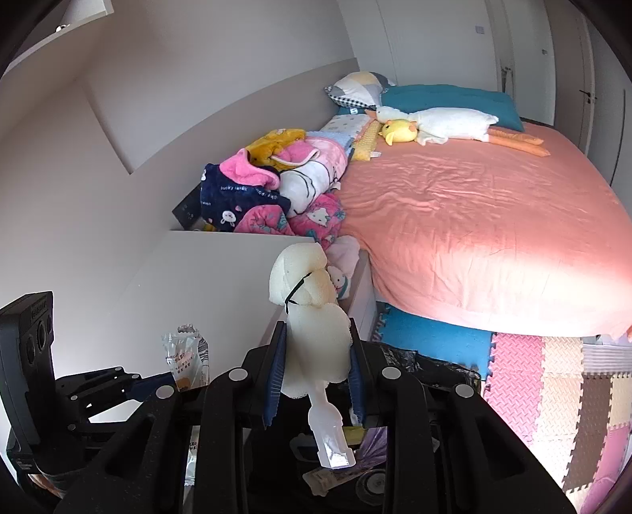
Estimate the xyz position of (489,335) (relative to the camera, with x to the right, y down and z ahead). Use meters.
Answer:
(0.772, 0.339, 0.848)

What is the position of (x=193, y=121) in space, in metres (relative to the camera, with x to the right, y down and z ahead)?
(-0.406, -0.456, 0.652)

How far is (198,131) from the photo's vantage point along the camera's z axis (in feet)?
2.23

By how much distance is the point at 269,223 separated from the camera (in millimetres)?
614

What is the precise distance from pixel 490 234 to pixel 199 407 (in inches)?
34.23

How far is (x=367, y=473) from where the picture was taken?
333 millimetres

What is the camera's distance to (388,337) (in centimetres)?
101.3

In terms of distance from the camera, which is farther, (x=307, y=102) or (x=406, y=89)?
(x=406, y=89)

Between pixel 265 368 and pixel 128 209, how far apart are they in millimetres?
677

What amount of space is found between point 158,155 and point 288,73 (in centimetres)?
91.7

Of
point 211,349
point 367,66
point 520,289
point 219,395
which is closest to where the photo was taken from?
point 219,395

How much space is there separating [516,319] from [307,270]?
3.290 ft

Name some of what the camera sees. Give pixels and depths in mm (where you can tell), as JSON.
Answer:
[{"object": "foam floor mats", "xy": [554, 377]}, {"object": "cabinet", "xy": [203, 285], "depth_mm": 433}]

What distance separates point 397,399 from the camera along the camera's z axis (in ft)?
0.20

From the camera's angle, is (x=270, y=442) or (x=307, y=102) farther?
(x=307, y=102)

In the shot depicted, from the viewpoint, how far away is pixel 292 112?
1147mm

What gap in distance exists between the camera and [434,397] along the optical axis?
6.8cm

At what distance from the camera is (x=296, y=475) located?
14.72 inches
